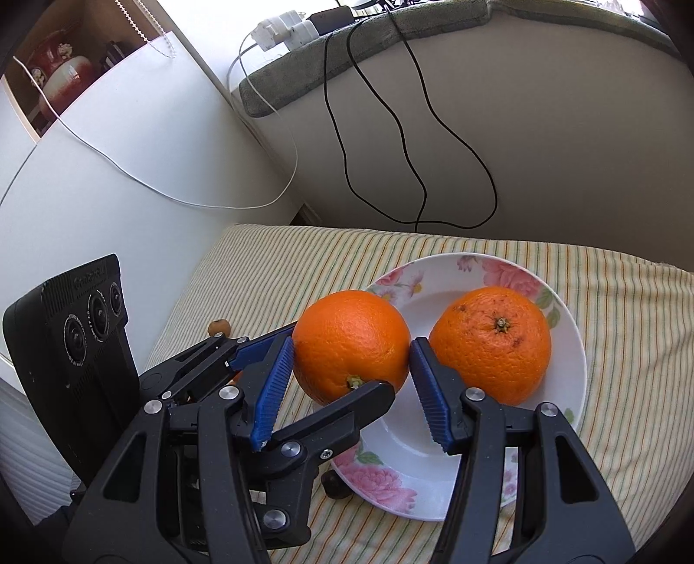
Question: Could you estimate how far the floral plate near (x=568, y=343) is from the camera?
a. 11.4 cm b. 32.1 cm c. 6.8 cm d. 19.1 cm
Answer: a

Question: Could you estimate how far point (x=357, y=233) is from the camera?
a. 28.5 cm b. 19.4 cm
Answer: a

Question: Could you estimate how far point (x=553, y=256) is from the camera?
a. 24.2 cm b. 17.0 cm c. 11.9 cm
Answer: b

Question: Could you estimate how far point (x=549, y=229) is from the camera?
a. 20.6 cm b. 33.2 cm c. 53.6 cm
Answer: b

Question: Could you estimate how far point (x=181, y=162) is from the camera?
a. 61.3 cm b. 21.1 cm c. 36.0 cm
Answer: c

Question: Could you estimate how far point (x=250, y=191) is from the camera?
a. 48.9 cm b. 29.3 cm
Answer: a

